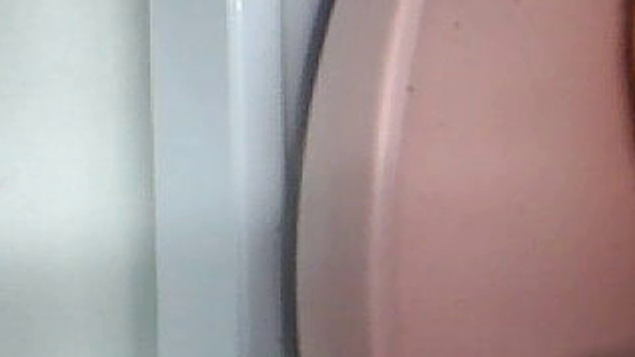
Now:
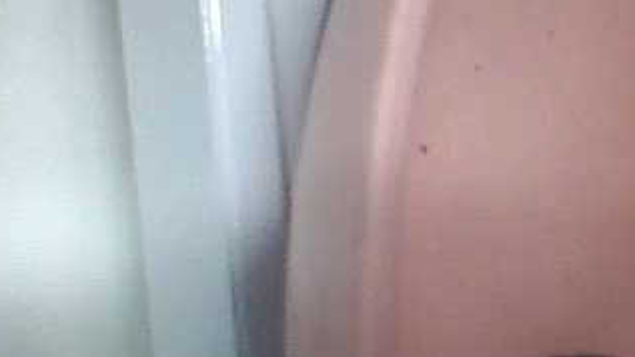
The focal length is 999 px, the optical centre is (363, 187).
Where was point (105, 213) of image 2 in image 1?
[121, 140]
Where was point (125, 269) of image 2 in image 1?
[136, 190]
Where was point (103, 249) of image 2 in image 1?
[118, 171]
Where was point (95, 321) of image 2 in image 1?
[108, 233]
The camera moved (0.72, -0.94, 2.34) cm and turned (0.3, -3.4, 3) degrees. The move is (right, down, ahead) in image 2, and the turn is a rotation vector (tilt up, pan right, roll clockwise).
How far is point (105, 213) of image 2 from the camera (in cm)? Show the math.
Same point in image 1: (121, 140)
Lens distortion: small
Corrected for the turn = (121, 140) rotated by (-0.3, 3.4, -3) degrees = (181, 157)
Parallax in x = 181 - 105 = 76 px
Pixels from centre = 181 - 363 = -182 px
Depth = (focal length · move right - pixels from centre · move ahead) / parallax = (999 · 0.72 - (-182) · 2.34) / 76 = (719.28 - (-425.88)) / 76 = 1145.16 / 76 = 15.1 cm
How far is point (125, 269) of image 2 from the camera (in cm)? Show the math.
Same point in image 1: (136, 190)
Lens distortion: small
Corrected for the turn = (136, 190) rotated by (-0.3, 3.4, -3) degrees = (198, 205)
Parallax in x = 198 - 125 = 73 px
Pixels from centre = 198 - 363 = -165 px
Depth = (focal length · move right - pixels from centre · move ahead) / parallax = (999 · 0.72 - (-165) · 2.34) / 73 = (719.28 - (-386.1)) / 73 = 1105.38 / 73 = 15.1 cm
